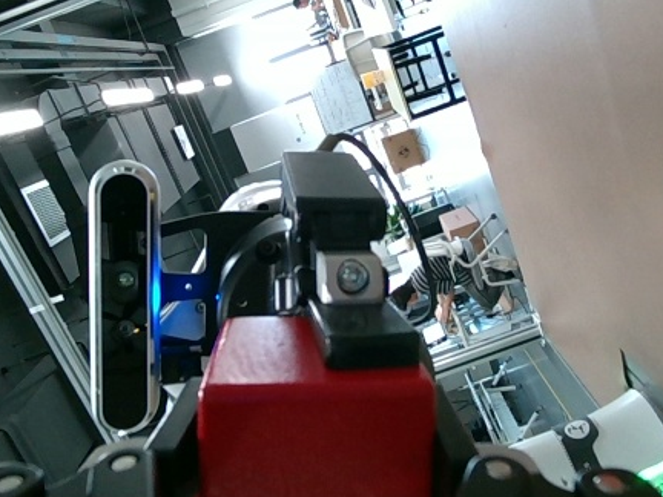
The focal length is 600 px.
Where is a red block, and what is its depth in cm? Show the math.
Position in the image: (315, 453)
Opposite edges: (200, 438), (432, 438)
Span in pixels = 432 - 200 = 232 px
True span ≈ 5.0 cm
Depth = focal length × true span / span in pixels = 600 × 5.0 / 232 = 12.9 cm
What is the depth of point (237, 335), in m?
0.151
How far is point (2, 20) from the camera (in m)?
1.376
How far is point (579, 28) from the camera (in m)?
0.656
